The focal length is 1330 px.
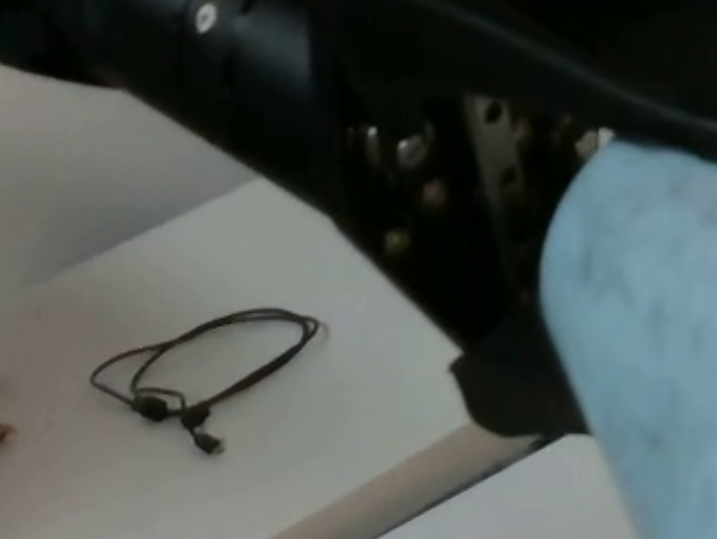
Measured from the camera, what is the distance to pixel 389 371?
2.766 ft

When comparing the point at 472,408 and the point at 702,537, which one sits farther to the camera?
the point at 472,408

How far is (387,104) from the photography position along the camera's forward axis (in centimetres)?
22.9

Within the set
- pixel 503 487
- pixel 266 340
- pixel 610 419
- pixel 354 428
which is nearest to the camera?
pixel 610 419

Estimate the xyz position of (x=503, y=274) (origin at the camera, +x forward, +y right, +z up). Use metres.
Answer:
(0.272, 0.030, -0.001)

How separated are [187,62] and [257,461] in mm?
540

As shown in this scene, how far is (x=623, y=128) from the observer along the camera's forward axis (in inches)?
7.51

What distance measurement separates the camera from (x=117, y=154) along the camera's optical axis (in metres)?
1.264

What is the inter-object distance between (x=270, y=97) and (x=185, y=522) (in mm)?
536

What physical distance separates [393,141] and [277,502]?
0.526 metres

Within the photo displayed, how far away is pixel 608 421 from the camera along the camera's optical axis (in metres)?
0.177

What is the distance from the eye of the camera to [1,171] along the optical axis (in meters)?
1.235

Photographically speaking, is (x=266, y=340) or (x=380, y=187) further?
(x=266, y=340)

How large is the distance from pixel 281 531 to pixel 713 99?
56.8 cm

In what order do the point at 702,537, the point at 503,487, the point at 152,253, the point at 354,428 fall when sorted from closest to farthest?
the point at 702,537 < the point at 503,487 < the point at 354,428 < the point at 152,253

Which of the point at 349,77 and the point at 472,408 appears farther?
the point at 472,408

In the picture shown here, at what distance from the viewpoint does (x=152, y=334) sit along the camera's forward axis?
3.403ft

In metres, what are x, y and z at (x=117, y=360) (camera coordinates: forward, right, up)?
(1.011, -0.179, -0.069)

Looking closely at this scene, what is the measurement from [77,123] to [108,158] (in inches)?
1.63

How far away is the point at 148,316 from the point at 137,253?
0.162 m

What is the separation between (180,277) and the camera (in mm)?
1132

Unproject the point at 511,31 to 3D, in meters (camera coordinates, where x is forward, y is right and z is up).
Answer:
(0.201, 0.023, 0.035)

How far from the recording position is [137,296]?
3.688ft
